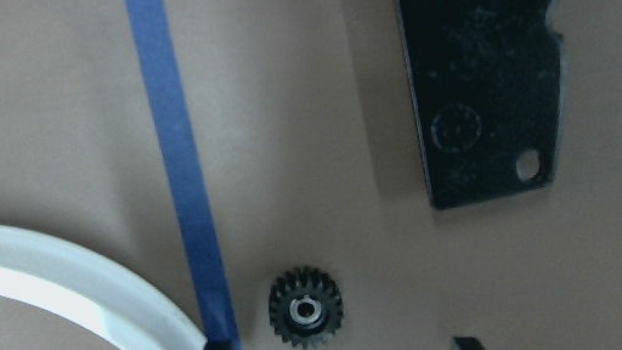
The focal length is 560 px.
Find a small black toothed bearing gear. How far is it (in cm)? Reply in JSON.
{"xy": [305, 299], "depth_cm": 16.6}
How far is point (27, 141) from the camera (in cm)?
15.9
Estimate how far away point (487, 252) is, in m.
0.172
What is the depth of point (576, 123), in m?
0.164
